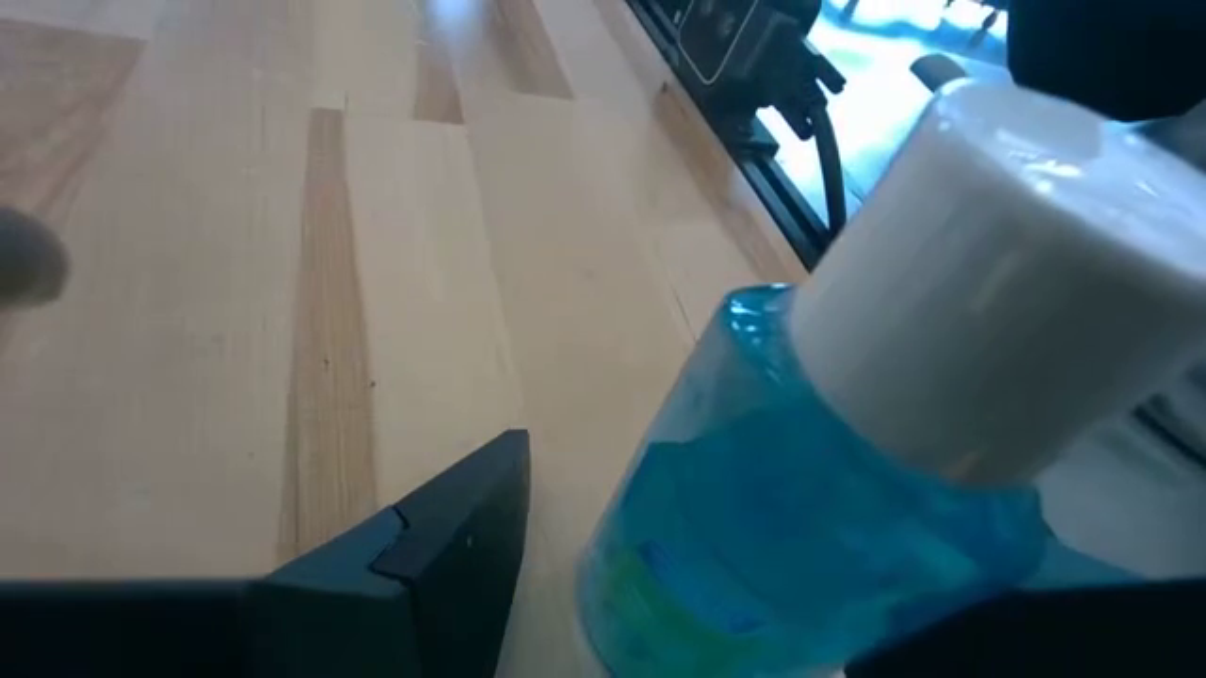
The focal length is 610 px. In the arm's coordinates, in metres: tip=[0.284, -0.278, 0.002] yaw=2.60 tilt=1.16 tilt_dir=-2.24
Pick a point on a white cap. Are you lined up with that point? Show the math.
White cap: pixel (1003, 283)
Spot straight below the gripper: (635, 495)
Error right in the image ≈ 0.001 m
Error up in the image ≈ -0.029 m (measured in the arm's xy plane; from this camera angle, the point appears above the landing spot)
Image right, in the arm's axes = (cos(yaw), sin(yaw)) = (cos(2.60), sin(2.60)) = (-0.857, 0.516)
Image up, in the arm's axes = (-sin(yaw), cos(yaw)) = (-0.516, -0.857)
Move = error right × image right + error up × image up = 0.001 × (-0.857, 0.516) + (-0.029) × (-0.516, -0.857) = (0.014, 0.025) m
Goal = tip + move = (0.284, -0.278) + (0.014, 0.025) = (0.298, -0.253) m
Length of the move = √(0.014² + 0.025²) = 0.029 m
Lined up (within 0.02 m)? 0.029 ≥ 0.02, so no
